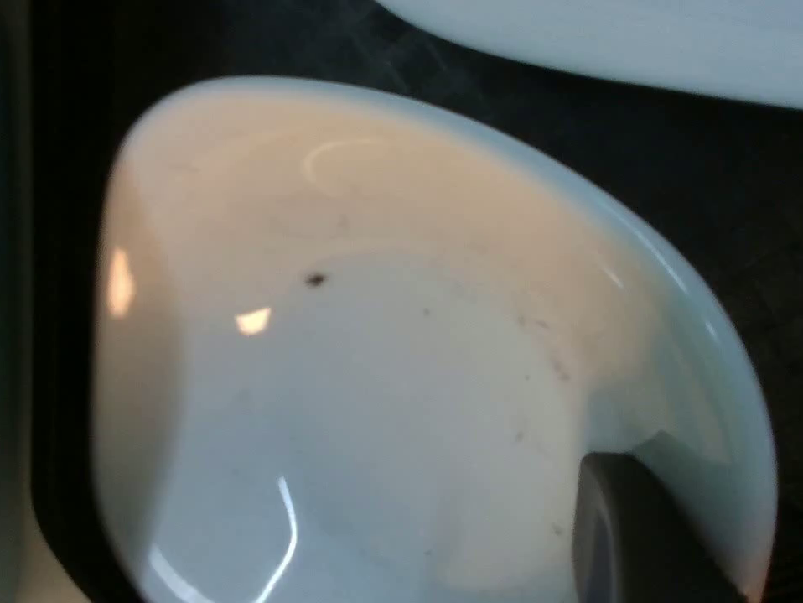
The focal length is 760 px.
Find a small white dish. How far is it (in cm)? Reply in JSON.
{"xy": [370, 394], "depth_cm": 14.6}
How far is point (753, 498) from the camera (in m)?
0.105
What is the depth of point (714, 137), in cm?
12.5
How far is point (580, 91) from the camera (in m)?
0.129
